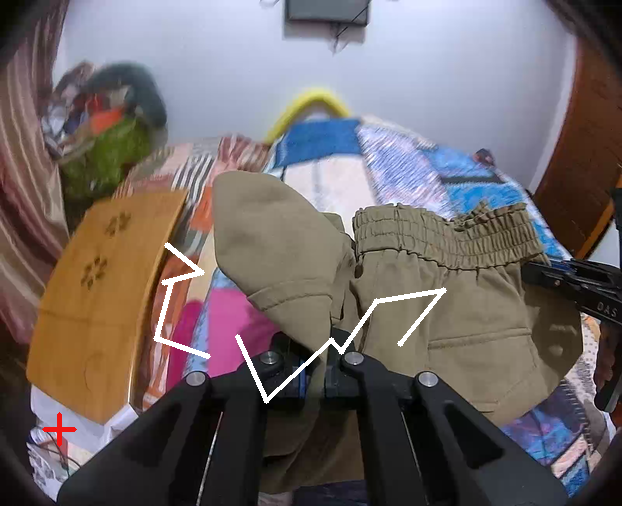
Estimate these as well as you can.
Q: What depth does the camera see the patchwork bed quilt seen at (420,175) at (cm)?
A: 43.3 cm
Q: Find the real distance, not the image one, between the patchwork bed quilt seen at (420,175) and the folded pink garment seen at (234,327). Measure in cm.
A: 43.1 cm
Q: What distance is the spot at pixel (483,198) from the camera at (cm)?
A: 40.8 cm
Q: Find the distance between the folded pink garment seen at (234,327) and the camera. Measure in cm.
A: 23.3 cm
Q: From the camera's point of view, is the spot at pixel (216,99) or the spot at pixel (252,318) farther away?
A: the spot at pixel (216,99)
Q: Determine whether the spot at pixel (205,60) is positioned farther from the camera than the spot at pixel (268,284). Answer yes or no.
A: yes
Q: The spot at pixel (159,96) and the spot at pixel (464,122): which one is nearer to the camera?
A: the spot at pixel (159,96)
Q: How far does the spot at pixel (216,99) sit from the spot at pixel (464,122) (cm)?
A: 153.6 cm
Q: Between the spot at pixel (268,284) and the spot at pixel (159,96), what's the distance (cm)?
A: 143.8 cm
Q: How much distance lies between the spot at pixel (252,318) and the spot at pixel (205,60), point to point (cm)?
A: 130.3 cm
